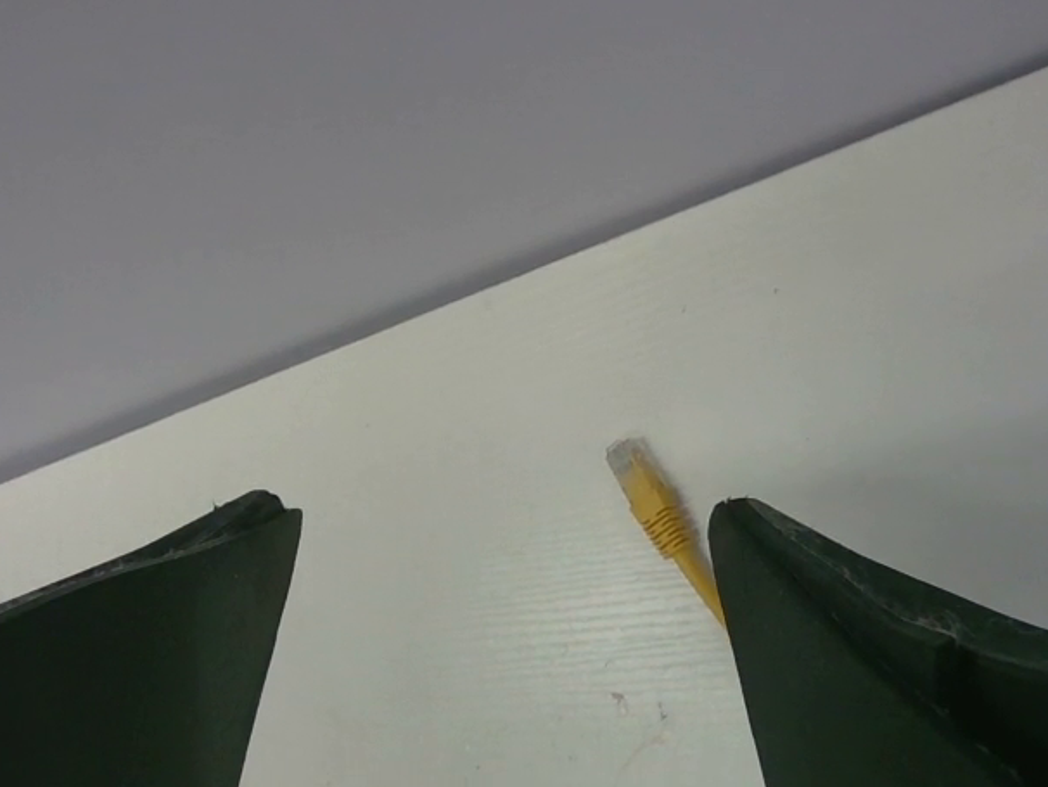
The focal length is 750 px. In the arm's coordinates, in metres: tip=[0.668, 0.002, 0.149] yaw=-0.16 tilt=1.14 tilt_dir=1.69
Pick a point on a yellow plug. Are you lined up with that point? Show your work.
Yellow plug: pixel (656, 502)
Spot straight below the gripper: (698, 528)
Error right in the picture ≈ -0.013 m
Error up in the picture ≈ 0.009 m
Picture right, in the arm's axes = (cos(yaw), sin(yaw)) = (cos(-0.16), sin(-0.16)) = (0.987, -0.159)
Picture up, in the arm's axes = (-sin(yaw), cos(yaw)) = (0.159, 0.987)
Move = error right × picture right + error up × picture up = -0.013 × (0.987, -0.159) + 0.009 × (0.159, 0.987) = (-0.011, 0.011) m
New position = tip + move = (0.668, 0.002) + (-0.011, 0.011) = (0.657, 0.013) m
Distance to move = √((-0.011)² + 0.011²) = 0.016 m
Lined up (within 0.02 m)? 0.016 < 0.02, so yes
